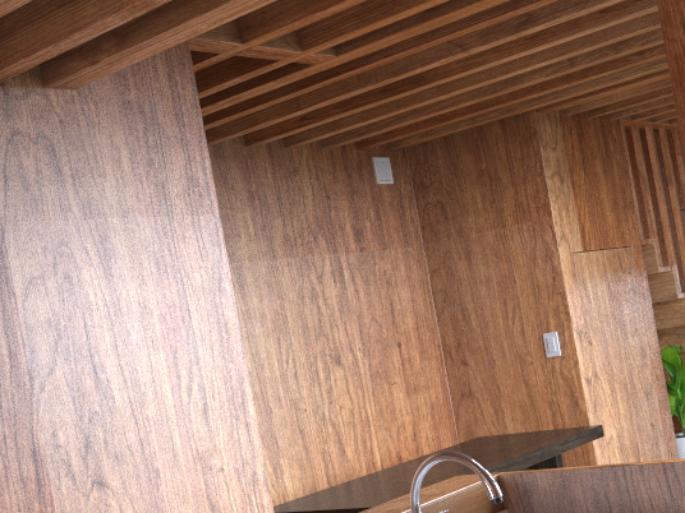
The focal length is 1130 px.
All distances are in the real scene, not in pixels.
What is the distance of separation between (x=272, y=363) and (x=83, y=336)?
237 centimetres

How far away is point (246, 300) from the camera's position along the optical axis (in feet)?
17.0

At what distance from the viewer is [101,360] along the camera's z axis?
2.94 metres

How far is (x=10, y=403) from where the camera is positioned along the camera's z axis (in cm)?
271

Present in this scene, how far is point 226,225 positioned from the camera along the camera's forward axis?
518 cm

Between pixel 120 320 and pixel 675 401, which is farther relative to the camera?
pixel 675 401

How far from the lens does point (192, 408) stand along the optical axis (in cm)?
314

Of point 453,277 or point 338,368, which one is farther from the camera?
point 453,277

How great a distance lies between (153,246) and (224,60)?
113 centimetres

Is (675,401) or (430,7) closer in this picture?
(430,7)

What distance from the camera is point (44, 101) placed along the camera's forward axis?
9.73ft

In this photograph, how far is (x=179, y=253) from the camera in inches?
127

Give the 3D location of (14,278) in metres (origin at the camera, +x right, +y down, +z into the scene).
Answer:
(-0.80, 0.06, 2.79)

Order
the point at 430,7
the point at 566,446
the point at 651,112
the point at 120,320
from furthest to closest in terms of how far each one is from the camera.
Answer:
the point at 651,112, the point at 566,446, the point at 430,7, the point at 120,320

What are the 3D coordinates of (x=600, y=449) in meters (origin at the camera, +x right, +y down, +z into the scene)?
(1.33, 1.00, 5.75)

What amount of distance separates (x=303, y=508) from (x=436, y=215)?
2.39 meters

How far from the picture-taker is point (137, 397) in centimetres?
301

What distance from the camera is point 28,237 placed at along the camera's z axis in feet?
9.34

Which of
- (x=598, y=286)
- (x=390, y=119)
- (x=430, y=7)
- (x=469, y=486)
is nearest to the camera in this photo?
(x=469, y=486)

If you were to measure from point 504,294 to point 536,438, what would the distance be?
104cm

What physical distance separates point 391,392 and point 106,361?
3.07 metres

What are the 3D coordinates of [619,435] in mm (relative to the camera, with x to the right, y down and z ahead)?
(1473, 954, 5937)

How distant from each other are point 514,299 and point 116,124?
3265mm
